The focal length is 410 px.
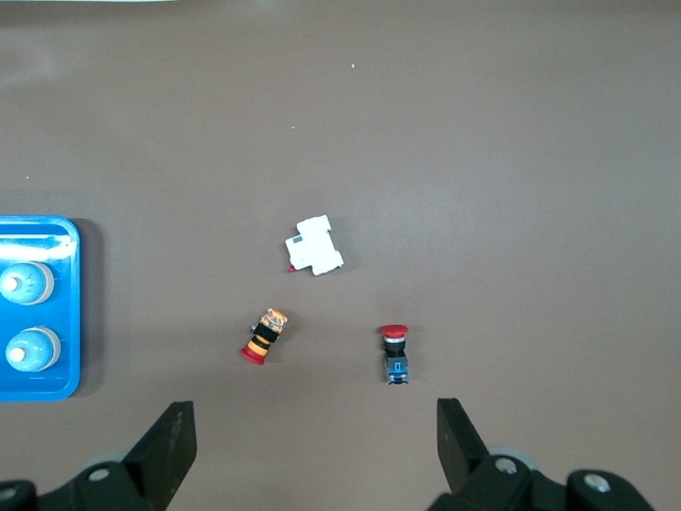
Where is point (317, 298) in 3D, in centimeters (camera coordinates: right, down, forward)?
(-3.7, 6.1, 60.6)

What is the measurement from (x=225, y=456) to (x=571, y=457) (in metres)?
0.512

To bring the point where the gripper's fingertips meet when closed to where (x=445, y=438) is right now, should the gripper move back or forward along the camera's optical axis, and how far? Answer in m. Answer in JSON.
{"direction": "back", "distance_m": 0.028}

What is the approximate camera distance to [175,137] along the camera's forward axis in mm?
609

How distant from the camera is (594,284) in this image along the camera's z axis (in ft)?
1.974

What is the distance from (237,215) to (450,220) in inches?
12.33

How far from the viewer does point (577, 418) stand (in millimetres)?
601

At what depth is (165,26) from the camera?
2.000ft

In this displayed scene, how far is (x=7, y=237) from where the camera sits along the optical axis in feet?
1.992

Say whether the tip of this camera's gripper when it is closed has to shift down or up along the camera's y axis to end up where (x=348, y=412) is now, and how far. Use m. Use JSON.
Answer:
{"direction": "down", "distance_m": 0.169}

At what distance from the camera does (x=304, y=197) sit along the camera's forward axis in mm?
607

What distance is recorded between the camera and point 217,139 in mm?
608

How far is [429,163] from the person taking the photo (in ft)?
1.985

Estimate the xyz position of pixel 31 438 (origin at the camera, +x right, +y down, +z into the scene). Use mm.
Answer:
(-464, 270, 609)

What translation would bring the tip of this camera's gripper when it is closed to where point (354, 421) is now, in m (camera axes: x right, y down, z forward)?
(0.028, 0.181, 0.441)

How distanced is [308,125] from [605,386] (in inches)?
23.02

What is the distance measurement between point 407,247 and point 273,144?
9.77 inches

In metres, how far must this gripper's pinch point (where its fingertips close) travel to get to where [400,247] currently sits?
0.457

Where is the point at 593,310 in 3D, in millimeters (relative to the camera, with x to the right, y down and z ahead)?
(369, 78, 602)

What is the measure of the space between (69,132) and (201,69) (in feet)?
0.719

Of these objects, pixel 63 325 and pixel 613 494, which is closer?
pixel 613 494

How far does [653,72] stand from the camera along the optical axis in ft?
1.971

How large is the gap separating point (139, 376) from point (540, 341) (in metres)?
0.594

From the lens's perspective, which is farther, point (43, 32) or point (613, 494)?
point (43, 32)

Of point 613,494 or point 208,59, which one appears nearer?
point 613,494
